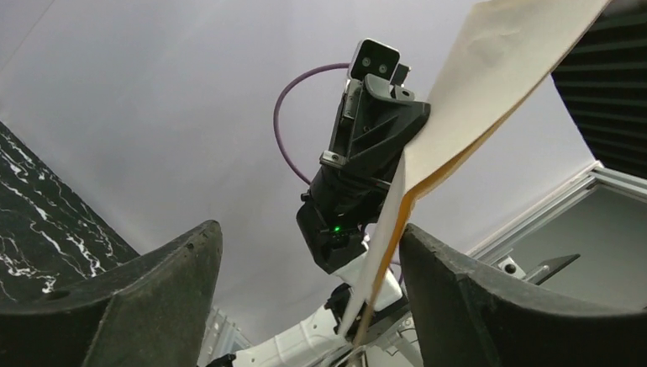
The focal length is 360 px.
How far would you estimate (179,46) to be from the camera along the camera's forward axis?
73.7 centimetres

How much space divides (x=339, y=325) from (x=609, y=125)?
115.39 inches

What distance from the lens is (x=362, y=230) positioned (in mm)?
427

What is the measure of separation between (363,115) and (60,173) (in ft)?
2.572

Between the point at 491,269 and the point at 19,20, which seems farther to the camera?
the point at 19,20

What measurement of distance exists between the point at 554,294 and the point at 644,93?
113.73 inches

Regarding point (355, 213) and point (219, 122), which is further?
point (219, 122)

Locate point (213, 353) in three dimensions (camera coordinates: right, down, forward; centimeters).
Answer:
(-24.9, 38.6, 81.5)

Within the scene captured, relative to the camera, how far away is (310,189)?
0.411 metres

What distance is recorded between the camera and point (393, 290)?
572 mm

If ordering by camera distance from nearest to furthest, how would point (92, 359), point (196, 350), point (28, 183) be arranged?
1. point (92, 359)
2. point (196, 350)
3. point (28, 183)

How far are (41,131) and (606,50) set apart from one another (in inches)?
112.06

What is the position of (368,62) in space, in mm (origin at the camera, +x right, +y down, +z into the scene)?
(44, -120, 361)

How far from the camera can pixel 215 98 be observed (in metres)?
0.766

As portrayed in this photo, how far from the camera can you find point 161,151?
801mm

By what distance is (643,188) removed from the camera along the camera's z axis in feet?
2.359

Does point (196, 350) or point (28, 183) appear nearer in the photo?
point (196, 350)

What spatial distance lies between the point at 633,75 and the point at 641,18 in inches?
14.54

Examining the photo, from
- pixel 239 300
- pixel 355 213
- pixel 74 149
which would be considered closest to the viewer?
pixel 355 213

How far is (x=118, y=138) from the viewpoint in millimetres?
792

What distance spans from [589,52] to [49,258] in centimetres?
296.6

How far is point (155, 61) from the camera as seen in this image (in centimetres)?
74.6

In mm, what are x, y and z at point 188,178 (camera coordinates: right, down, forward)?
(-307, -13, 819)
